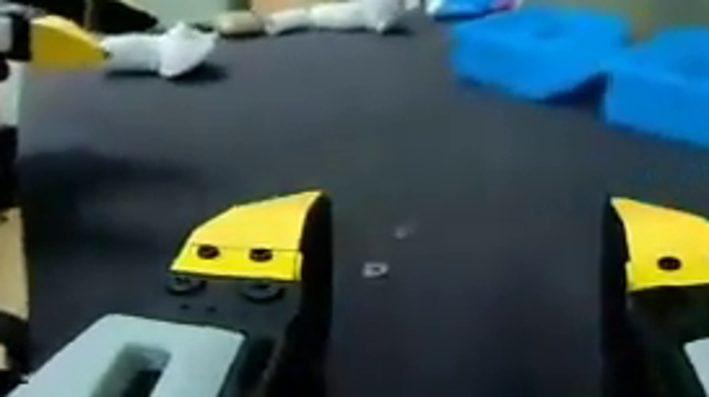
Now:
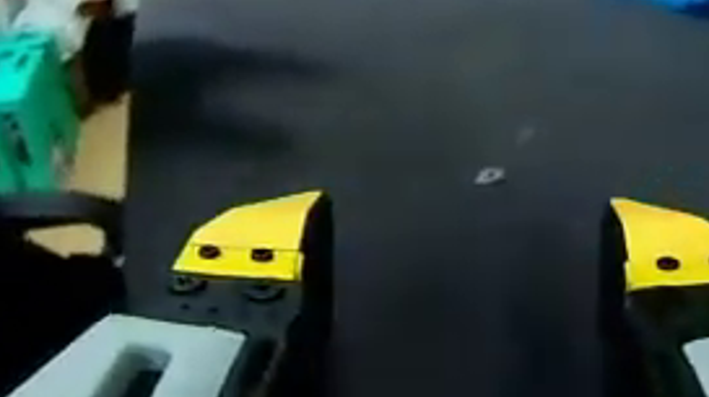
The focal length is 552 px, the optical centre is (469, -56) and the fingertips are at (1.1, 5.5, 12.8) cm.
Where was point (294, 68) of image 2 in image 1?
[169, 177]
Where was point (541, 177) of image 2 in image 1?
[423, 270]
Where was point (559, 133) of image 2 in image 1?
[435, 227]
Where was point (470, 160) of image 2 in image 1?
[352, 257]
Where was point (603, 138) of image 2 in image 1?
[478, 229]
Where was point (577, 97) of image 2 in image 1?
[449, 192]
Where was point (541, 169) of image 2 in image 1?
[422, 262]
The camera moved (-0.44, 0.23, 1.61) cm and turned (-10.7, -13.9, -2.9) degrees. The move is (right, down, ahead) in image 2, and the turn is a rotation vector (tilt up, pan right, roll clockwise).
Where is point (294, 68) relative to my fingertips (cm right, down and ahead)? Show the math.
Same point in image 1: (169, 177)
Lens distortion: too large to triangulate
Depth by eye ≈ 33.7 cm
Right of the camera ≈ -11.3 cm
Down from the camera ≈ 8.0 cm
Offset = (right, down, depth) − fingertips = (-11.3, 8.0, 33.7) − (1.1, 5.5, 12.8) = (-12.4, 2.5, 20.9) cm
Between the fingers? no
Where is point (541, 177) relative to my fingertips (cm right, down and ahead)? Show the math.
Same point in image 1: (423, 270)
Lens distortion: too large to triangulate
Depth by eye ≈ 24.1 cm
Right of the camera ≈ 3.4 cm
Down from the camera ≈ 11.0 cm
Offset = (right, down, depth) − fingertips = (3.4, 11.0, 24.1) − (1.1, 5.5, 12.8) = (2.3, 5.5, 11.3) cm
Between the fingers? no
